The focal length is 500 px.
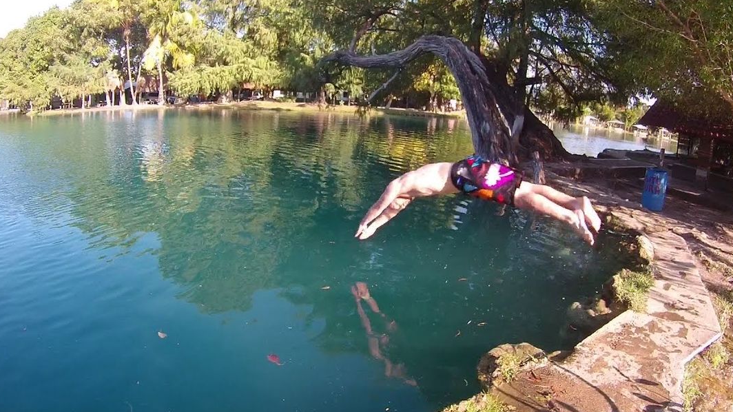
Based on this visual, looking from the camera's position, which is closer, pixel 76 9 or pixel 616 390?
pixel 616 390

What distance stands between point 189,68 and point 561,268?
130ft

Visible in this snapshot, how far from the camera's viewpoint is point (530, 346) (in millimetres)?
5261

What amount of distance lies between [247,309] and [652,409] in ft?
17.8

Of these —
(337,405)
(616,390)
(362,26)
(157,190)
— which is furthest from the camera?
(362,26)

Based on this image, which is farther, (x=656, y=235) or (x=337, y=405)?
(x=656, y=235)

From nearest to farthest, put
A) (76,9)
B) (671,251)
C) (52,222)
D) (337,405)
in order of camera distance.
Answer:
(337,405) → (671,251) → (52,222) → (76,9)

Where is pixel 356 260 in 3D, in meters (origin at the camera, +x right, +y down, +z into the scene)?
(-0.19, 1.04, 9.77)

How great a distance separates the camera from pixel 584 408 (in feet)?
13.8

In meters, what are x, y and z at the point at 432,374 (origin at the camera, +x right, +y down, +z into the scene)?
(0.79, 1.99, 6.00)

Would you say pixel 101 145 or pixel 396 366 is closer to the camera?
pixel 396 366

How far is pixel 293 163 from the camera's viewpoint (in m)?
19.9

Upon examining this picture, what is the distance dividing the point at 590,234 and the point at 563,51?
528 inches

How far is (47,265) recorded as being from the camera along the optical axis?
8.92 metres

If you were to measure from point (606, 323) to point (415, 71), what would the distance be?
54.0 feet

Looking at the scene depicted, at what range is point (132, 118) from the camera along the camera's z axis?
112 feet

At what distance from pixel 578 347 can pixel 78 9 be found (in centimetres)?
4625

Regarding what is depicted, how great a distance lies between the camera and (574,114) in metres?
20.4

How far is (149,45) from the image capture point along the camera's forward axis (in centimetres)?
4353

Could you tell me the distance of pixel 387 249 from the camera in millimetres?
10523

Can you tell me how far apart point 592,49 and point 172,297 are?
47.7 feet

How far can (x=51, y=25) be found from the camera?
1685 inches

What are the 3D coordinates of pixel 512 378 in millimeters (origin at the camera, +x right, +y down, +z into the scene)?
(1354, 1595, 4687)
